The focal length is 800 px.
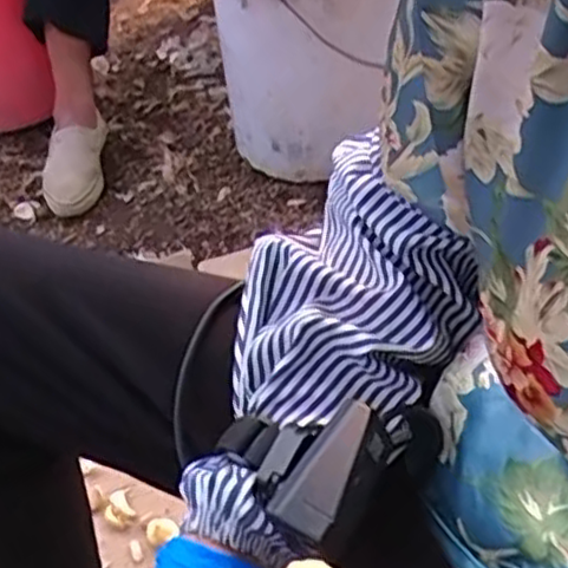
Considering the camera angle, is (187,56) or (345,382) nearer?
(345,382)

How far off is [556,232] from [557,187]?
0.02 m

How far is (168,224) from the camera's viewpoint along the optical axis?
1.25 m

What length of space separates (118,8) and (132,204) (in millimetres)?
785

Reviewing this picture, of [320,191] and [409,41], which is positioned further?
[320,191]

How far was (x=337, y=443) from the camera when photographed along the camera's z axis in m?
0.37

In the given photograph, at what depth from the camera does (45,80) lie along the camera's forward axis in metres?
1.60

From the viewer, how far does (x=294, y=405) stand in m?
0.41

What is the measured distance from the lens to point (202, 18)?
1.77 meters

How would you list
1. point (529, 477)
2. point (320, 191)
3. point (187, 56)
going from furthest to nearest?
point (187, 56)
point (320, 191)
point (529, 477)

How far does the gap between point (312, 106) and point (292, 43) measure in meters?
0.11

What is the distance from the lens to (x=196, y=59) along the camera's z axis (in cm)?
163.4

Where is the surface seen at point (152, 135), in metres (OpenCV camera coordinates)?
(-0.243, -0.276, 1.462)

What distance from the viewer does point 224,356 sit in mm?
464

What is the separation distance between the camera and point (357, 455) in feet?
1.21

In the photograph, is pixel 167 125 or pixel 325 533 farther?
pixel 167 125

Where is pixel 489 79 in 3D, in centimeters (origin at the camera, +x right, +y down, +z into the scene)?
(7.5, -7.5, 29.4)

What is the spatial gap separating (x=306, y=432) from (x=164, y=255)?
845 millimetres

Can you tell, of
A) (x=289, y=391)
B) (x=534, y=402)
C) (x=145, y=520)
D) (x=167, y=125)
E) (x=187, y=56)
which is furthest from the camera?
(x=187, y=56)

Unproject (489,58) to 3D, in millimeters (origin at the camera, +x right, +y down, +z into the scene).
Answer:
(74, -81, 288)

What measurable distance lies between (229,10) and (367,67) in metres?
0.22

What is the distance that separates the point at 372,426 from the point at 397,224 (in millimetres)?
111

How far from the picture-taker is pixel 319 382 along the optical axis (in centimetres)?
41.2
